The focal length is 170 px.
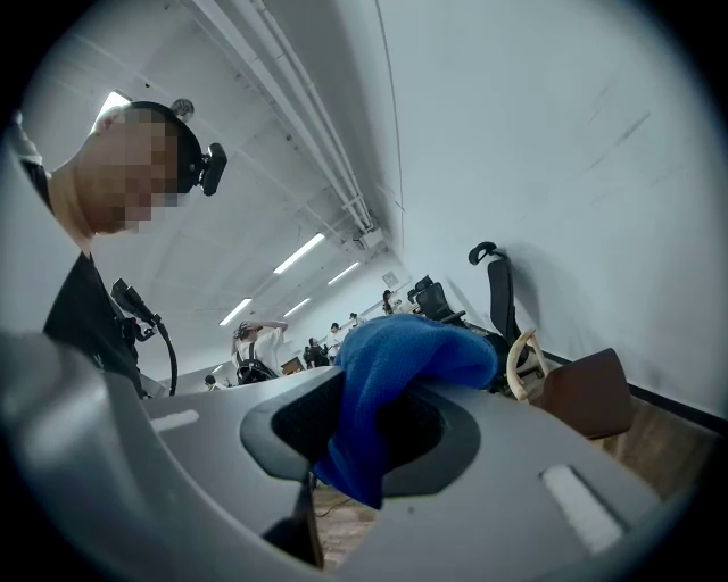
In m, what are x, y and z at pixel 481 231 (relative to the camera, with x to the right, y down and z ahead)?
(0.847, -0.397, 1.066)

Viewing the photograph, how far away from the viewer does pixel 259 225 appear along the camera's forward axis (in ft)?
9.531

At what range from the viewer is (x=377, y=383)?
76mm

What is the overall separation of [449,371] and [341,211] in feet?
13.882

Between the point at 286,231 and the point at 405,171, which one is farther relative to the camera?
the point at 286,231

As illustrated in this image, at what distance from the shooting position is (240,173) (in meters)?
1.946

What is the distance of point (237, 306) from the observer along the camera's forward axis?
3387 millimetres

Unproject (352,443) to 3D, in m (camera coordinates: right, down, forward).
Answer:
(-0.007, 0.089, 0.077)

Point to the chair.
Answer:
(586,391)

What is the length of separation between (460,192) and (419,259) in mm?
2372

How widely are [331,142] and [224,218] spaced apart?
223.2 cm

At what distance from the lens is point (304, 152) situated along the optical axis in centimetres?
222.7

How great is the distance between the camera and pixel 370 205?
12.603 feet

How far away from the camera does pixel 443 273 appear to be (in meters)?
2.482

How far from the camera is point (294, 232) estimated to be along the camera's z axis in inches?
140.30

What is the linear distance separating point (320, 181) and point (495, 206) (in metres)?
3.001

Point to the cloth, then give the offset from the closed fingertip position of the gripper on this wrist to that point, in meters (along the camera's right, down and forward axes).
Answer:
[391, 365], offset (0.020, -0.016, -0.030)

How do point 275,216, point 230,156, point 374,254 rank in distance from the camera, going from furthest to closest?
1. point 374,254
2. point 275,216
3. point 230,156

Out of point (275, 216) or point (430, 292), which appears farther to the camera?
point (275, 216)
